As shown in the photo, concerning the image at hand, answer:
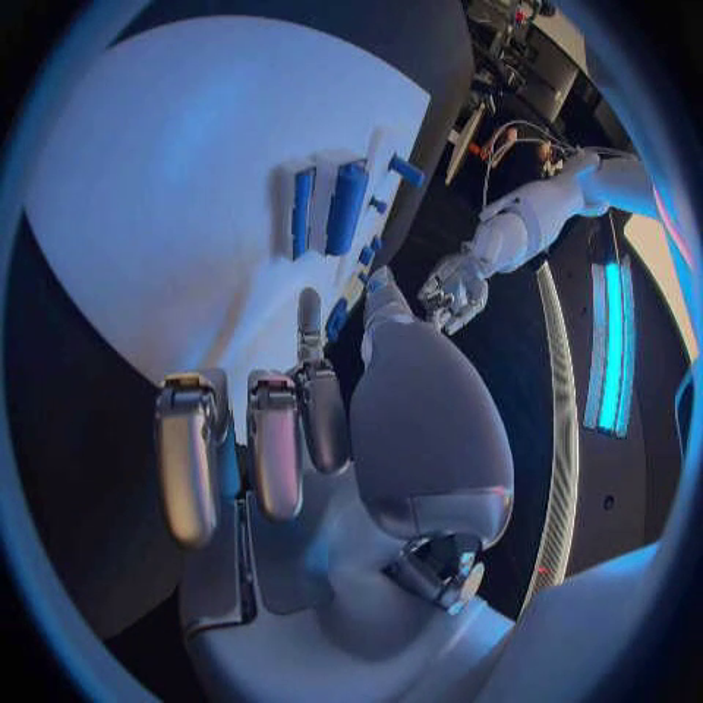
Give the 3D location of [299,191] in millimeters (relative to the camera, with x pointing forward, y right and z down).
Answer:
(102, -29, -76)

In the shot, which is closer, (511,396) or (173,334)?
(173,334)

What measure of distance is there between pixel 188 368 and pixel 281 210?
0.104 meters

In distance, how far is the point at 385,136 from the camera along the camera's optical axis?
0.163 meters

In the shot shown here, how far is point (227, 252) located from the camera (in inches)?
3.80

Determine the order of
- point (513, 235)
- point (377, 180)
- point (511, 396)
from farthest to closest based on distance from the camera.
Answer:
point (511, 396) → point (513, 235) → point (377, 180)

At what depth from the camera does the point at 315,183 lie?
4.45 inches

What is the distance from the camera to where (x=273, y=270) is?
14.4 centimetres

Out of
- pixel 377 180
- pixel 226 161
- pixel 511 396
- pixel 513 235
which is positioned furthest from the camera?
pixel 511 396

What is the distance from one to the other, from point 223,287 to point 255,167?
0.060m

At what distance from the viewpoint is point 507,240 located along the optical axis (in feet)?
0.900

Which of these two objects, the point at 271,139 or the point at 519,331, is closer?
the point at 271,139

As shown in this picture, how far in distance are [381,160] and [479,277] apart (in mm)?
265

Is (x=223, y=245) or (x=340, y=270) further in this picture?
(x=340, y=270)

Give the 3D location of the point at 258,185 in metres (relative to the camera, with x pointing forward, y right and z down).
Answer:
(0.090, -0.050, -0.074)

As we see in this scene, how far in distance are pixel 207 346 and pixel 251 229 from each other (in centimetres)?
7.0

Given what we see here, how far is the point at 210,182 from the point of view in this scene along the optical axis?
0.213 ft

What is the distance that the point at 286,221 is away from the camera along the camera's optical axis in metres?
0.120

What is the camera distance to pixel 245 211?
3.63 inches

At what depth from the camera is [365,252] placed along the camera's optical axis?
291mm

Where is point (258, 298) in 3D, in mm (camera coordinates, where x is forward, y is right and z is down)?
(146, -71, -33)

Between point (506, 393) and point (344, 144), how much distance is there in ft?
4.909

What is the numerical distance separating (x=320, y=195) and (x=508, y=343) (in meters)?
1.715
